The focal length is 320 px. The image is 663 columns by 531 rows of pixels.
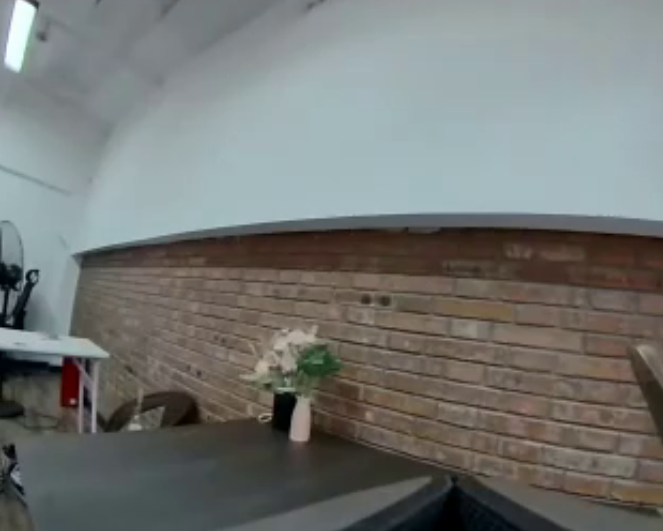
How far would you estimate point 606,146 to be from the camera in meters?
0.57

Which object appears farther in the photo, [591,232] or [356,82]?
[356,82]

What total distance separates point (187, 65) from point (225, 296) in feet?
7.69

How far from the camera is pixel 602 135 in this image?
1.899ft

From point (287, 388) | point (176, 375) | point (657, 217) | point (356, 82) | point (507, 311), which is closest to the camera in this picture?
point (657, 217)

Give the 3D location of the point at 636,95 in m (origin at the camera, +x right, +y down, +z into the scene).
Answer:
(0.709, -0.479, 0.541)

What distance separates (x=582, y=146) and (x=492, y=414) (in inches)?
28.34

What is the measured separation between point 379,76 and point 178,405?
5.280 ft

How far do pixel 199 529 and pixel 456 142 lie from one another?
3.300 feet

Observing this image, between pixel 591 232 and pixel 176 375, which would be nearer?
pixel 591 232

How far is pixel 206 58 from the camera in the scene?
7.944 feet

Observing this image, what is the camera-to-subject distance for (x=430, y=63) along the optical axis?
983 millimetres

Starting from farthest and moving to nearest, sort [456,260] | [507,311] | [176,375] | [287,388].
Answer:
[176,375], [287,388], [456,260], [507,311]

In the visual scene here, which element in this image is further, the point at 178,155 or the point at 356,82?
the point at 178,155

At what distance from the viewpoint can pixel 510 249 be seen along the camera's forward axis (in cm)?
77.9

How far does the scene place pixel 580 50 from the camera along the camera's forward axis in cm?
66.7

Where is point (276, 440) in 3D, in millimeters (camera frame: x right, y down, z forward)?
(-176, 475, 859)

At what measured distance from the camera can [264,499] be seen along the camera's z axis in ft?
1.73

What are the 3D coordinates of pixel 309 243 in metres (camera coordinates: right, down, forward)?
(-0.086, -0.085, 1.270)

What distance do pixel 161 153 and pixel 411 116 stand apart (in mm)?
1987

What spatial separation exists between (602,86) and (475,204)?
1.583 ft

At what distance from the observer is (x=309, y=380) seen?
0.91 meters

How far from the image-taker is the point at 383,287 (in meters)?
1.00
